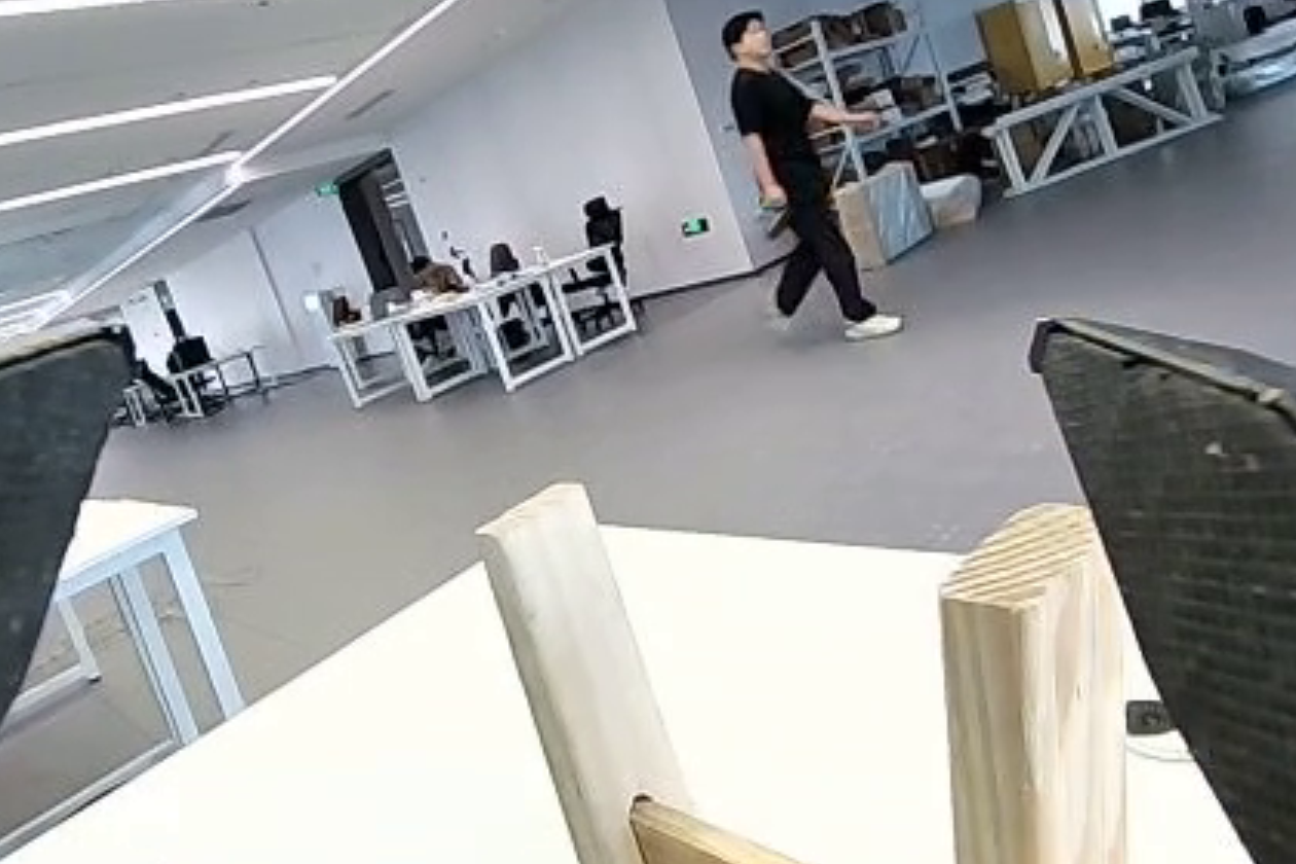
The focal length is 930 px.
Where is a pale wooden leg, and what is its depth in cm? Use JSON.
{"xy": [1029, 609], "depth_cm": 15.3}
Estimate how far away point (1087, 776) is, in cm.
16.3
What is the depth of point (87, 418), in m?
0.087
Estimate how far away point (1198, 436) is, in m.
0.071
